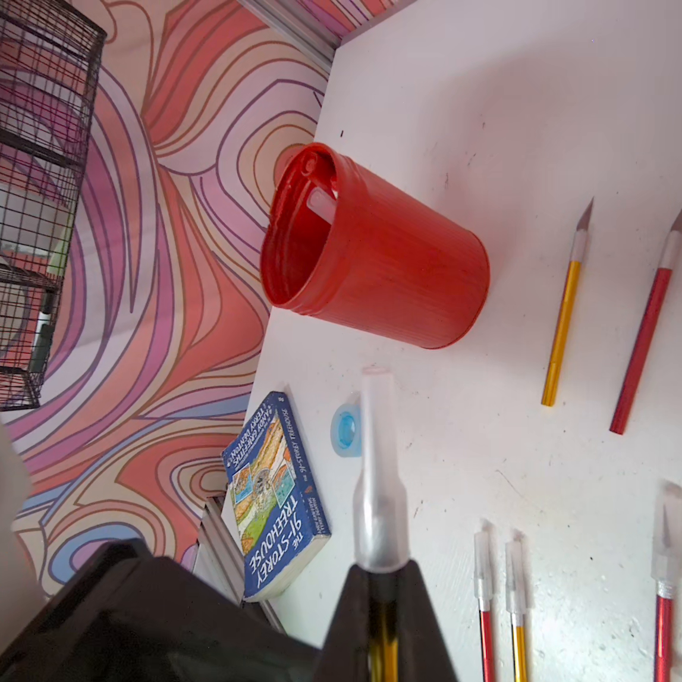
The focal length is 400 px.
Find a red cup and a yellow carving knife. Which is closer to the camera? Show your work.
Red cup: pixel (381, 260), depth ≈ 25.5 cm
Yellow carving knife: pixel (384, 643), depth ≈ 8.1 cm
Compare the depths: 8.1 < 25.5
Answer: yellow carving knife
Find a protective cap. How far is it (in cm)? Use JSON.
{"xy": [378, 481], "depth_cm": 9.8}
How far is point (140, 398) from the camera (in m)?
0.593
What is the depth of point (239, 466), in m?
0.546
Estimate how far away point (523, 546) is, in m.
0.275
